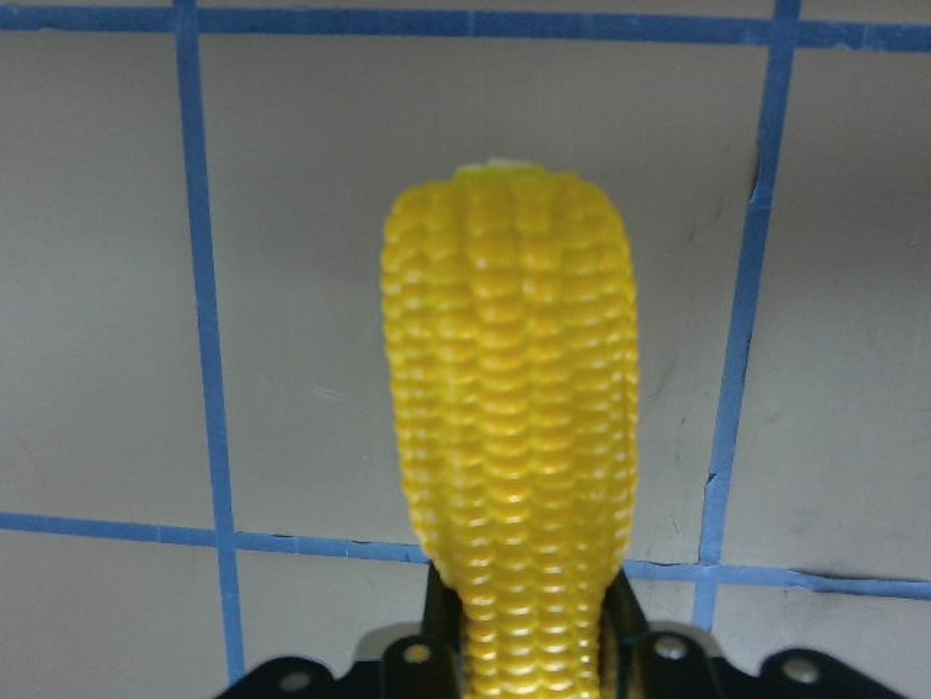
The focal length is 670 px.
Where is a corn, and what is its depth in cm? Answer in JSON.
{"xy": [509, 305], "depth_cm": 12.2}
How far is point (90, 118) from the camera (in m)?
0.286
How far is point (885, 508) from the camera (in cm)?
30.8
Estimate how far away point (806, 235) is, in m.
0.278
